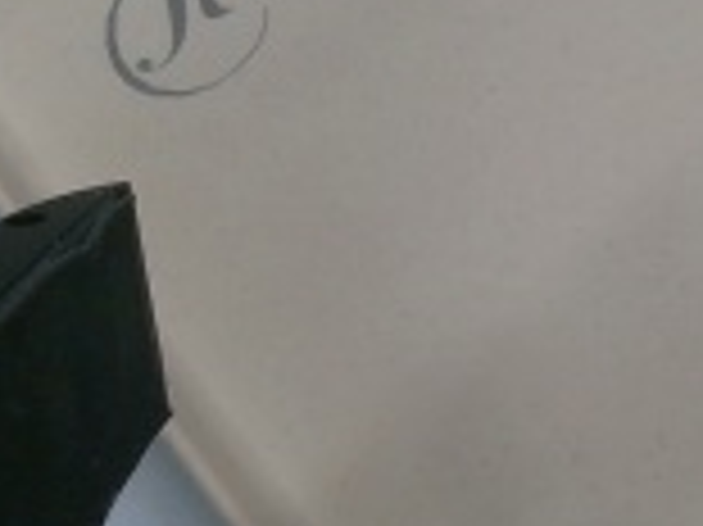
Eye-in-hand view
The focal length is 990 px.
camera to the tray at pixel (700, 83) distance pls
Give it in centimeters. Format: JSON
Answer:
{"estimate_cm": 17.2}
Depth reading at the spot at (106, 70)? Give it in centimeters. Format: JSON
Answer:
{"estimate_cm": 18.5}
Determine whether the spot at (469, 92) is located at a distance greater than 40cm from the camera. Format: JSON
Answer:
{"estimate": false}
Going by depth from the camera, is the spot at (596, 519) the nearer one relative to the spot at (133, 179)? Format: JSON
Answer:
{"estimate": true}
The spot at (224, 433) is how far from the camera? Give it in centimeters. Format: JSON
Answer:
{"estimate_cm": 15.6}
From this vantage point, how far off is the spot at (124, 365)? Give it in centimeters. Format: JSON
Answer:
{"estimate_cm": 9.9}
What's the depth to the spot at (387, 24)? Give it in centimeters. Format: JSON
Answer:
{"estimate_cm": 18.3}
